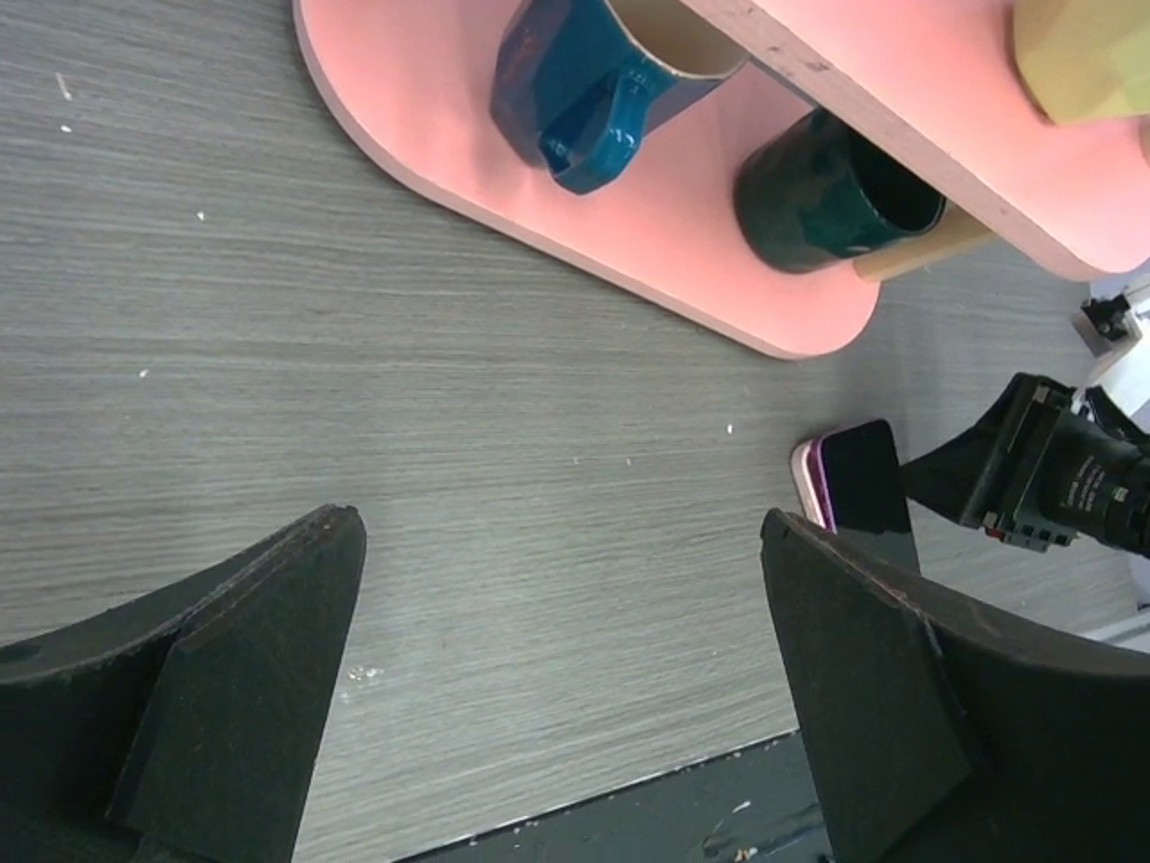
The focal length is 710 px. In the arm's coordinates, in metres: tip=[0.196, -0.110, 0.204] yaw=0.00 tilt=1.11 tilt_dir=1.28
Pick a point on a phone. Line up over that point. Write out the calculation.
Phone: at (845, 468)
Going straight down, the gripper lands at: (347, 535)
Offset right in the image ≈ 0.310 m
Offset up in the image ≈ 0.044 m
Image right, in the arm's axes = (cos(yaw), sin(yaw)) = (cos(0.00), sin(0.00)) = (1.000, 0.000)
Image up, in the arm's axes = (-sin(yaw), cos(yaw)) = (0.000, 1.000)
Move = offset right × image right + offset up × image up = 0.310 × (1.000, 0.000) + 0.044 × (0.000, 1.000) = (0.310, 0.044) m
Goal = tip + move = (0.196, -0.110) + (0.310, 0.044) = (0.506, -0.066) m
Distance to move = √(0.310² + 0.044²) = 0.313 m
Lined up before the move (within 0.02 m)? 0.313 ≥ 0.02, so no
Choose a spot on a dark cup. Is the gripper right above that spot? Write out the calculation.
Dark cup: at (823, 198)
Going straight down, the gripper lands at: (347, 535)
Offset right in the image ≈ 0.214 m
Offset up in the image ≈ 0.174 m
Image right, in the arm's axes = (cos(yaw), sin(yaw)) = (cos(0.00), sin(0.00)) = (1.000, 0.000)
Image up, in the arm's axes = (-sin(yaw), cos(yaw)) = (0.000, 1.000)
Move = offset right × image right + offset up × image up = 0.214 × (1.000, 0.000) + 0.174 × (0.000, 1.000) = (0.214, 0.174) m
Goal = tip + move = (0.196, -0.110) + (0.214, 0.174) = (0.410, 0.064) m
Distance to move = √(0.214² + 0.174²) = 0.276 m
Lined up (within 0.02 m)? 0.276 ≥ 0.02, so no
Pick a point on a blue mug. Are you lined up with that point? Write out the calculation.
Blue mug: at (593, 72)
Going straight down, the gripper lands at: (347, 535)
Offset right in the image ≈ 0.057 m
Offset up in the image ≈ 0.173 m
Image right, in the arm's axes = (cos(yaw), sin(yaw)) = (cos(0.00), sin(0.00)) = (1.000, 0.000)
Image up, in the arm's axes = (-sin(yaw), cos(yaw)) = (0.000, 1.000)
Move = offset right × image right + offset up × image up = 0.057 × (1.000, 0.000) + 0.173 × (0.000, 1.000) = (0.057, 0.173) m
Goal = tip + move = (0.196, -0.110) + (0.057, 0.173) = (0.253, 0.063) m
Distance to move = √(0.057² + 0.173²) = 0.182 m
Lined up (within 0.02 m)? 0.182 ≥ 0.02, so no
